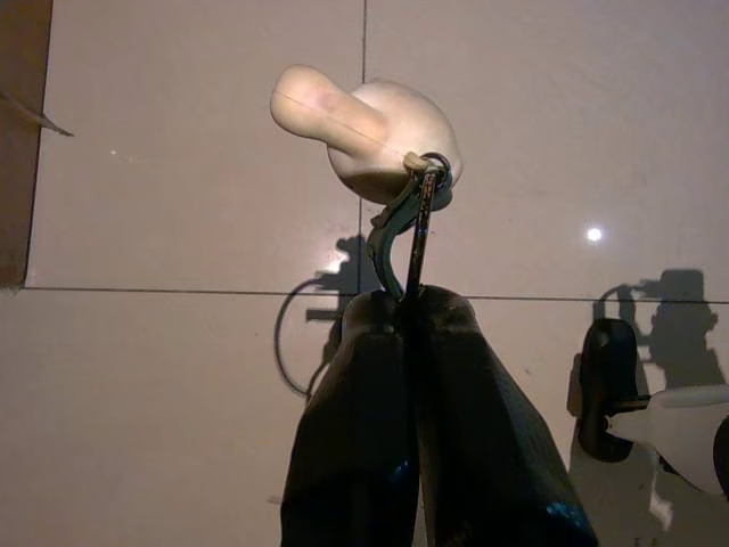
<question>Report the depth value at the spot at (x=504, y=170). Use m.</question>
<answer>0.634 metres.</answer>
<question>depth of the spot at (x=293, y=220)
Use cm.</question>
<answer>I'd estimate 61.7 centimetres.</answer>
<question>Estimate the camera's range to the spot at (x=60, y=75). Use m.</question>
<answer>The depth is 0.595 metres.</answer>
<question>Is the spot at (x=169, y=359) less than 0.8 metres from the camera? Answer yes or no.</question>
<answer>yes</answer>
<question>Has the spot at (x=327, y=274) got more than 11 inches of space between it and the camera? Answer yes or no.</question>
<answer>yes</answer>
